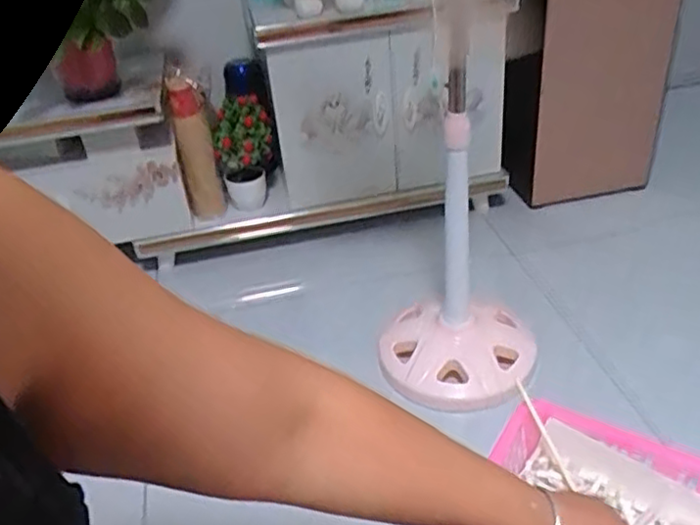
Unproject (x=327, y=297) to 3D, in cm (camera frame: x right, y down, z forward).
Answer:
(-5.3, 8.2, 157.2)

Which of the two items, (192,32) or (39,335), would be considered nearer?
(39,335)

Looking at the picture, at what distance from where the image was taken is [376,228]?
5.107ft

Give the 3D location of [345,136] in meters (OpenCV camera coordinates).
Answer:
(-0.010, -0.267, 1.404)

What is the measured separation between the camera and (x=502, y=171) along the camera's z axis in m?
1.509

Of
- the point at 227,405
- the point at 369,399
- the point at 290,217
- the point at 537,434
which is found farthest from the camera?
the point at 290,217

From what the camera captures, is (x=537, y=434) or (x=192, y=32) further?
(x=192, y=32)

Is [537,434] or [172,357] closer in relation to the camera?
[172,357]

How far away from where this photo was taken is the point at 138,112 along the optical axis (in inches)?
52.71

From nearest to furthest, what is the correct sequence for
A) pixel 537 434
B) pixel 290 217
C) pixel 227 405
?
pixel 227 405 → pixel 537 434 → pixel 290 217

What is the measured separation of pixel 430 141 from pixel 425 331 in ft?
1.453

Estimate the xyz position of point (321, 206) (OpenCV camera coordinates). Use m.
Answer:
(-0.065, -0.128, 1.510)

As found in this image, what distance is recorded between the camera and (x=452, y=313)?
1131 millimetres

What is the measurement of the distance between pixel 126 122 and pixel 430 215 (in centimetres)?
68.1

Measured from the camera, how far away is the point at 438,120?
139.8cm

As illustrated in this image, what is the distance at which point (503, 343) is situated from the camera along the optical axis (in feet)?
3.783

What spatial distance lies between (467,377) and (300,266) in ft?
1.936

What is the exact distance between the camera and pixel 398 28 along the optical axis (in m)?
1.289

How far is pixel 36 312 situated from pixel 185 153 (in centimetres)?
116.8

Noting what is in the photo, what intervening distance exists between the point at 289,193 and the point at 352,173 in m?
0.155

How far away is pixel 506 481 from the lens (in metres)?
0.492

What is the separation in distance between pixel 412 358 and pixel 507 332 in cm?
17.3

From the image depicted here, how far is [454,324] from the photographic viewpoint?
1.149 metres
